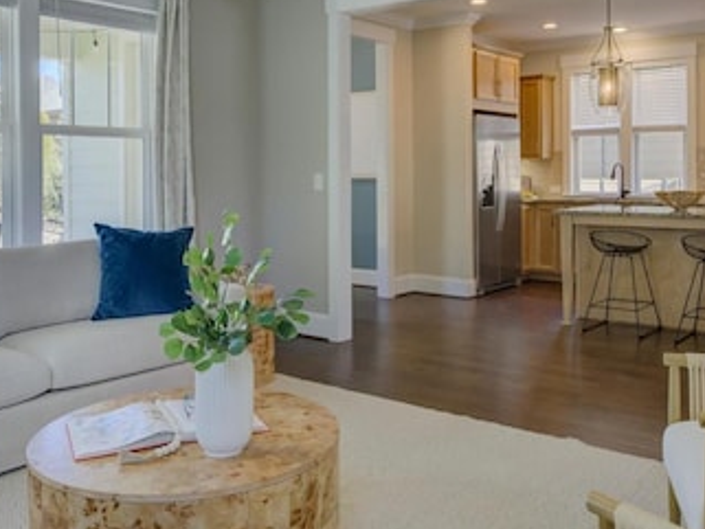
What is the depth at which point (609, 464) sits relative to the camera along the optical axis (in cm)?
329

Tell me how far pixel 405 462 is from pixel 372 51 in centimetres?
529

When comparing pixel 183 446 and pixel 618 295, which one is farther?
pixel 618 295

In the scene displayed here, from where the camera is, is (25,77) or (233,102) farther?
(233,102)

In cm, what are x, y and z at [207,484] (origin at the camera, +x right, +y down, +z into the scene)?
(-38, 57, 207)

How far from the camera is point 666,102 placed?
7.88m

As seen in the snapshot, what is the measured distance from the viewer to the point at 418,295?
7.58 m

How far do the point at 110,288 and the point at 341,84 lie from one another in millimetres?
2395

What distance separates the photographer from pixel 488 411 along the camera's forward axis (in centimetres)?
399

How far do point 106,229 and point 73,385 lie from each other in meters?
0.91

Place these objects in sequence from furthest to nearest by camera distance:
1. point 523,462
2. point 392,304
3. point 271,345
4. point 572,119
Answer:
1. point 572,119
2. point 392,304
3. point 271,345
4. point 523,462

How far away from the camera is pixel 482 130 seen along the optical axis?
7.38 metres

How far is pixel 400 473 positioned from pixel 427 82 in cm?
509

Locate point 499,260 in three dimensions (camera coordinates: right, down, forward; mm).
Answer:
(1531, -74, 7833)

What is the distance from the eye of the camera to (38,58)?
455 centimetres

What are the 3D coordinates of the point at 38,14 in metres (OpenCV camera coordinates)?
(-1.97, -1.57, 4.50)

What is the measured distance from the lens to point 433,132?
754 cm

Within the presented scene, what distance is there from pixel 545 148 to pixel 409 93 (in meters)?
2.03

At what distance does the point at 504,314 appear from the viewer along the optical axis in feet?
21.4

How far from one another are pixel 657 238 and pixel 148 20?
4.23 metres

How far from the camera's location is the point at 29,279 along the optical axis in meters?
3.81

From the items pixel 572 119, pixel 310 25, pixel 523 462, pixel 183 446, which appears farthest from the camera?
pixel 572 119

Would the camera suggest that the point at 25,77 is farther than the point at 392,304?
No
